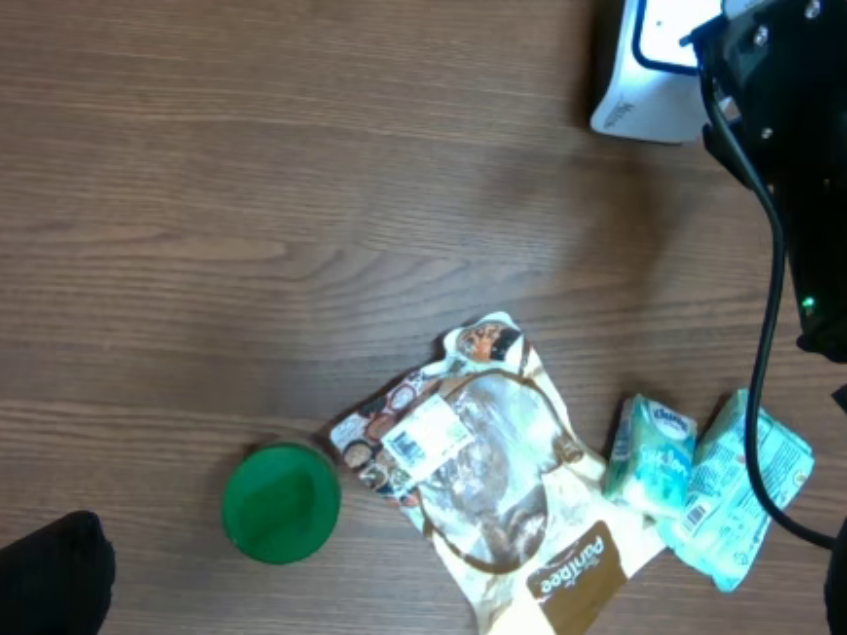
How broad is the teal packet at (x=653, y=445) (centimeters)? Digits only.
5.2

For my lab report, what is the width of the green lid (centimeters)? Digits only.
6.3

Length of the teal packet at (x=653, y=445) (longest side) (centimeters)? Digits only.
7.3

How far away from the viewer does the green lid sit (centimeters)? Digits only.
35.7

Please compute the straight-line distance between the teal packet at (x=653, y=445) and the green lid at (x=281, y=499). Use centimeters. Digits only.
24.8

